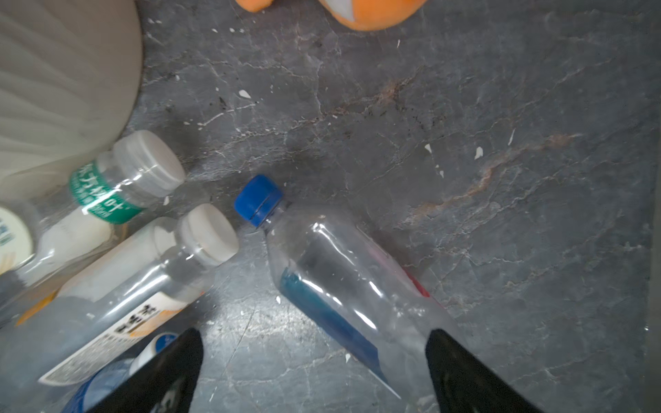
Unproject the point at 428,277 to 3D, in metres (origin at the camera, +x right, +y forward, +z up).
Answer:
(0.102, 0.209, -0.061)

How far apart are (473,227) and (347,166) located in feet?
0.42

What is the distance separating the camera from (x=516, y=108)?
208 millimetres

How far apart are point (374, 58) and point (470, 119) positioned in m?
0.10

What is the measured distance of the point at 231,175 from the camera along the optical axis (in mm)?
190

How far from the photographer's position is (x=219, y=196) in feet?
0.62

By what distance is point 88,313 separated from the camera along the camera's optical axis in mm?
135

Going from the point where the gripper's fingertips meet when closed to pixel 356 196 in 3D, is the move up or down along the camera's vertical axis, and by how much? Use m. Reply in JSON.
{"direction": "up", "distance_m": 0.058}

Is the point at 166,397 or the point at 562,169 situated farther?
the point at 562,169

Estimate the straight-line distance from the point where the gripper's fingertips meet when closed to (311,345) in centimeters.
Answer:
12.7

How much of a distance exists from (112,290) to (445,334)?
17.4cm

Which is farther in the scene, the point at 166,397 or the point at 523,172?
the point at 523,172

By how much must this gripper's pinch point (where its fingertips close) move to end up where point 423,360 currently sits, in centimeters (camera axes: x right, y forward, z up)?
(6.9, 5.1, -4.0)

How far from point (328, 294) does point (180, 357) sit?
8.5cm

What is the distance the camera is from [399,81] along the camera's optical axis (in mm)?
198

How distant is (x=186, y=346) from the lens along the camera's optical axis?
77mm

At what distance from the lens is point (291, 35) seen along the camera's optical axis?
188mm

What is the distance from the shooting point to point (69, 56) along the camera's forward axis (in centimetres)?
12.3

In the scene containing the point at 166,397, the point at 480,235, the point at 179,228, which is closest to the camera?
the point at 166,397

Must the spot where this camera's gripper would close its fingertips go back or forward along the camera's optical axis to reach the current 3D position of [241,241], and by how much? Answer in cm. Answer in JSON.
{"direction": "forward", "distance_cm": 9.9}

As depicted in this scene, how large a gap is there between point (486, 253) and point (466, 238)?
0.02m

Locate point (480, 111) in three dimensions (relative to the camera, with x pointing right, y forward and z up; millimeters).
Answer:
(146, 205, 79)

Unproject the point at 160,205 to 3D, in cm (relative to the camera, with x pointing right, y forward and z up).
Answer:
(-12.5, 18.7, 0.0)

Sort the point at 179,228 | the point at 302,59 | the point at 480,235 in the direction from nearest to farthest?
the point at 179,228, the point at 302,59, the point at 480,235

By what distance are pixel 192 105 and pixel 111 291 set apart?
13.3 centimetres

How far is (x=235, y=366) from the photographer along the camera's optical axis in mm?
199

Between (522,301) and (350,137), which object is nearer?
(350,137)
